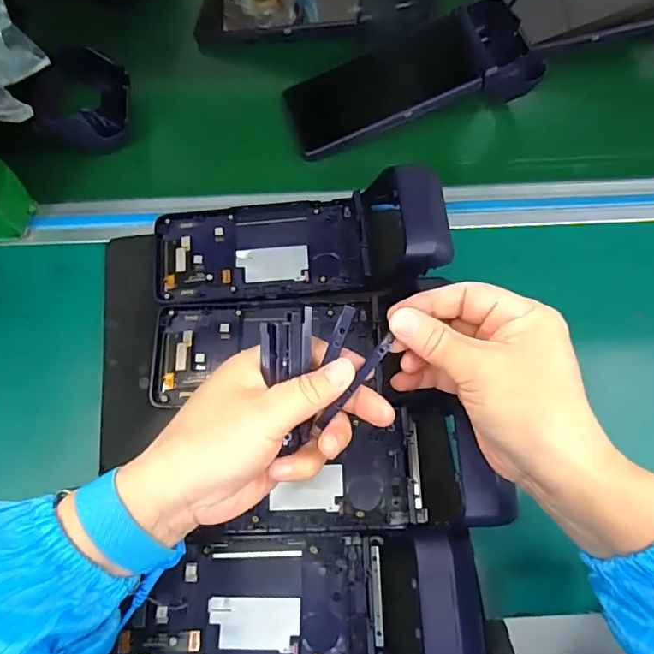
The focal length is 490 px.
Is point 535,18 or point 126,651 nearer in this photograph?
point 126,651

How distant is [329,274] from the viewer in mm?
383

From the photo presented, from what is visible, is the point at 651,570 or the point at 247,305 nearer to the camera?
the point at 651,570

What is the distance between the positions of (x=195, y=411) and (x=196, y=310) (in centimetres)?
15.6

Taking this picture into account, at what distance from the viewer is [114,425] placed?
0.343m

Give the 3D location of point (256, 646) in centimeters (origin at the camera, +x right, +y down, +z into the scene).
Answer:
(-4.3, 19.6, 28.1)

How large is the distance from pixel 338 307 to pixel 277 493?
0.468ft

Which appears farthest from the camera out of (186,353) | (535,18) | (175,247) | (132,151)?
(535,18)

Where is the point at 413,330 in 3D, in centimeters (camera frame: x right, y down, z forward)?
(4.4, 0.3, 24.9)

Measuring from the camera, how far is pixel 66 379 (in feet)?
1.194

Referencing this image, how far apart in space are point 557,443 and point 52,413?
0.339 m

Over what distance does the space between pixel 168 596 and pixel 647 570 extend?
0.862 feet

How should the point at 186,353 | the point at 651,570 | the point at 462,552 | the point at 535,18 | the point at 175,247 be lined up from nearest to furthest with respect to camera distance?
1. the point at 651,570
2. the point at 462,552
3. the point at 186,353
4. the point at 175,247
5. the point at 535,18

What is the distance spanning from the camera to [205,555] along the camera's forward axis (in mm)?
302

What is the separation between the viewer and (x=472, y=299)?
0.832 ft

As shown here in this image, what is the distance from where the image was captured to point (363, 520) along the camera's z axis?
309mm

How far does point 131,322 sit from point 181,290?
4.4cm

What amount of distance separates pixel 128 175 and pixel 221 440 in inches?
13.92

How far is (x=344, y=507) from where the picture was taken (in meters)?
0.313

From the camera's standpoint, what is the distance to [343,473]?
0.323 meters

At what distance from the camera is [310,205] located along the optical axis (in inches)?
16.05

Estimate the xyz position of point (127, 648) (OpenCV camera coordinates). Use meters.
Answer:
(-0.123, 0.198, 0.282)
